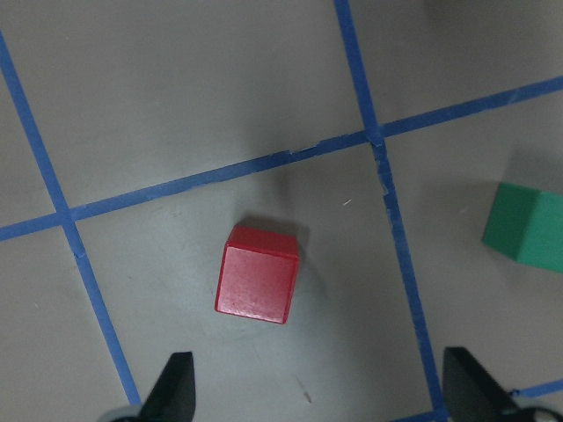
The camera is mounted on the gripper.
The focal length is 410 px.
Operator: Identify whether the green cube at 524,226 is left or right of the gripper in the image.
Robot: Right
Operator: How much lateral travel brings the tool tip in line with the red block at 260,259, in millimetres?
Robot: Left by 28 millimetres
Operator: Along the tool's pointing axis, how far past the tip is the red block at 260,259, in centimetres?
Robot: About 10.0 centimetres
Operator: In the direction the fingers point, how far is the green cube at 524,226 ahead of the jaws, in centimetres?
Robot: About 10.8 centimetres
